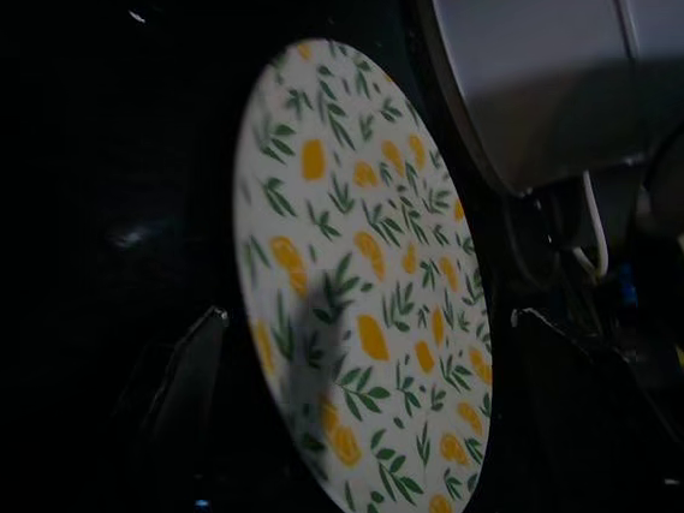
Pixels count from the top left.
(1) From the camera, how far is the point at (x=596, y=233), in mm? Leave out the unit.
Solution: 411
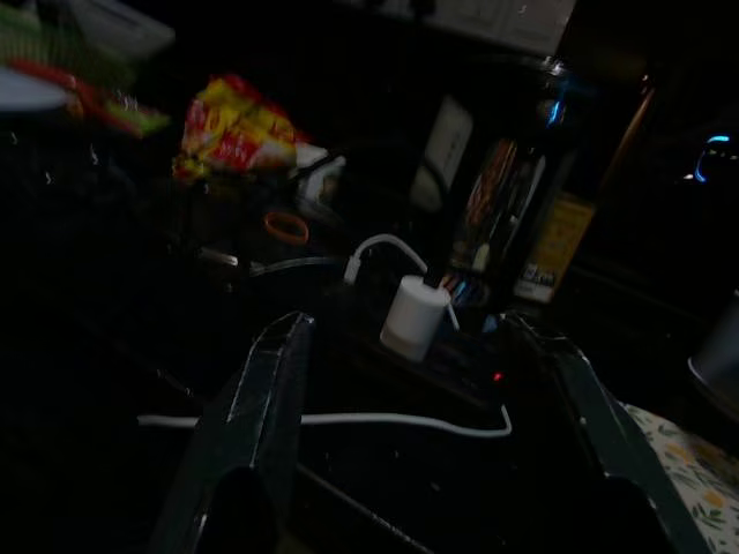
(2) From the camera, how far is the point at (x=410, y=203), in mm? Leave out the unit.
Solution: 561
